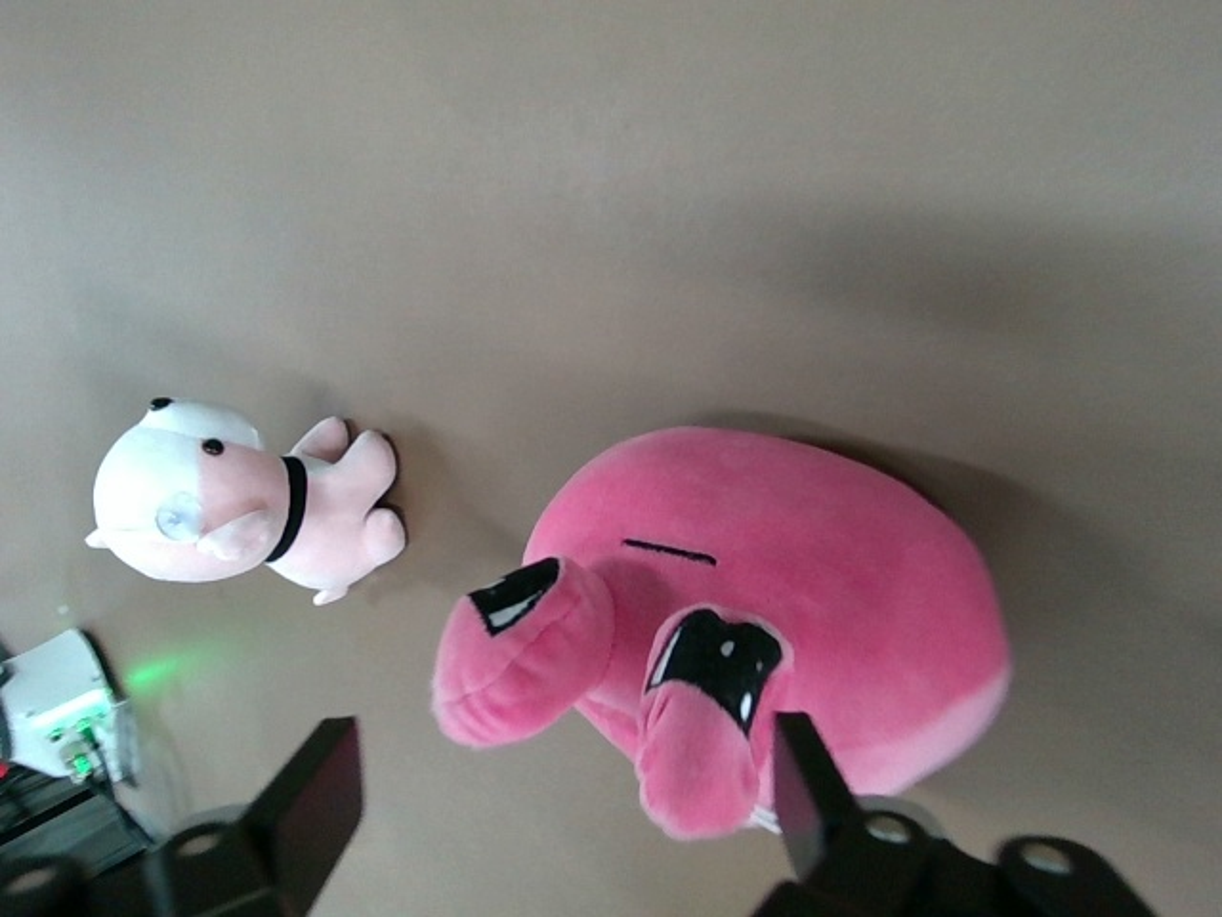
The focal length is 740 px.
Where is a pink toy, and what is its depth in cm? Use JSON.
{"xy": [715, 581], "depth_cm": 22.0}
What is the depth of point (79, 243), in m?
0.784
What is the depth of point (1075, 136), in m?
0.255
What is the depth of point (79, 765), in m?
1.014
